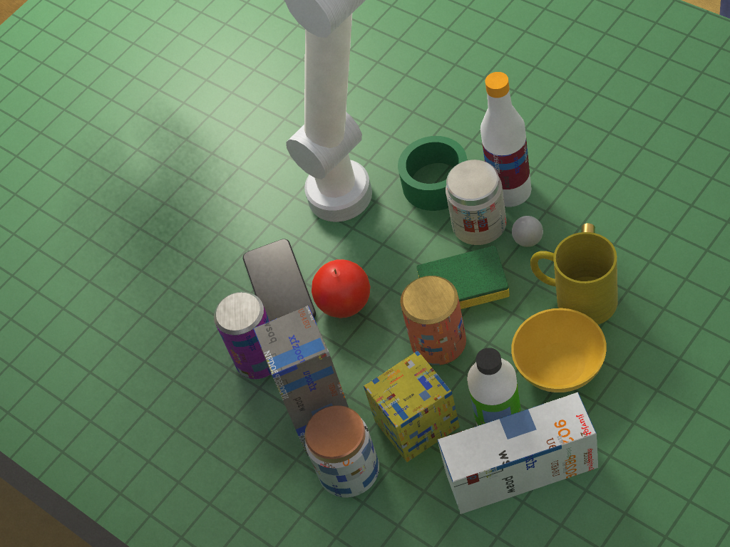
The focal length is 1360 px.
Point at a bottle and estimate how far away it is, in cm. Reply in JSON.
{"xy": [505, 141], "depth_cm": 180.5}
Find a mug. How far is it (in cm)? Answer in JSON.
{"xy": [583, 266], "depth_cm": 180.7}
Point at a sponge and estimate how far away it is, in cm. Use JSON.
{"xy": [471, 275], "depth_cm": 183.3}
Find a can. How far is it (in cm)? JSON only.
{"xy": [241, 333], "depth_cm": 172.7}
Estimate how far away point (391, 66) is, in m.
2.111
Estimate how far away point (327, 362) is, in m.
1.601
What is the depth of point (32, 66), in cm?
224.4
